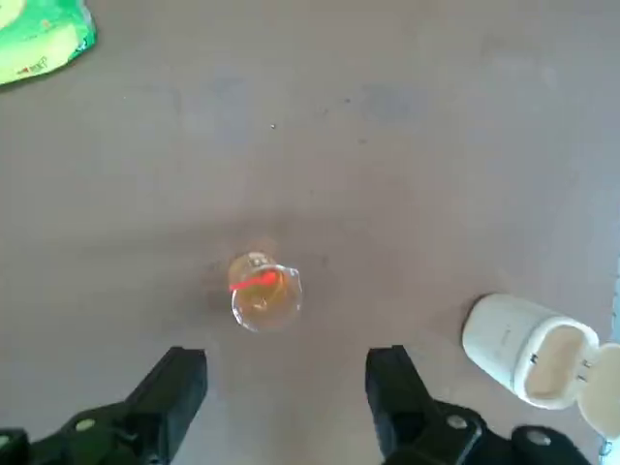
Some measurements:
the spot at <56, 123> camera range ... 15.7 inches
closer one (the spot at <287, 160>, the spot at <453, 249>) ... the spot at <287, 160>
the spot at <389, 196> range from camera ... 20.9 inches
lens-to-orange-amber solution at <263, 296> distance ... 18.5 inches
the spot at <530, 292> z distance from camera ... 25.4 inches
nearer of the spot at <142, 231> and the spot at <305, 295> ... the spot at <142, 231>
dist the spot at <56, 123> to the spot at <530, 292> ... 28.8 inches
